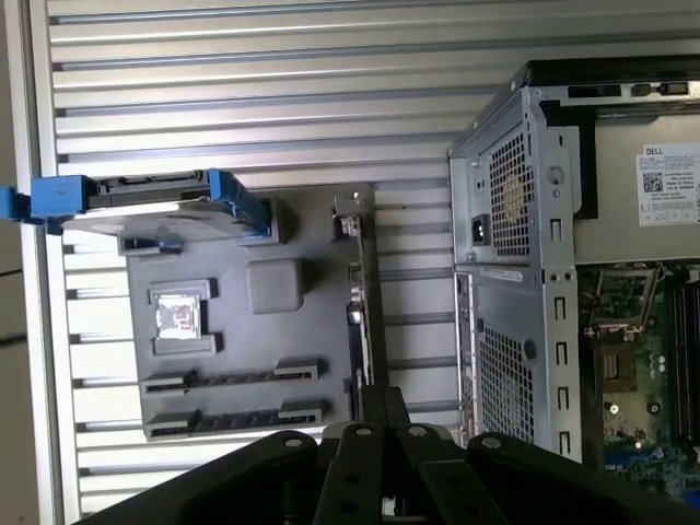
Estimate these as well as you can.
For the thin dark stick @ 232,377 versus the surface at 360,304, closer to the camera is the surface at 360,304.
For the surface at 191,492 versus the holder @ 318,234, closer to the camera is the surface at 191,492.
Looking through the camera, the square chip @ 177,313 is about fourteen inches away.
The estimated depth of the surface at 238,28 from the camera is fifteen inches.
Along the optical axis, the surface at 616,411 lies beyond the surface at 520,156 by four inches.
